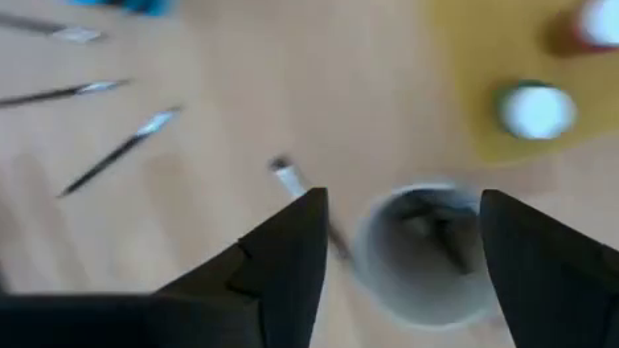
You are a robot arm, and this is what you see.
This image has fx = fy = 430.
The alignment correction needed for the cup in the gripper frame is 1 inch right and 4 inches down.
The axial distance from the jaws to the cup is 5 inches.
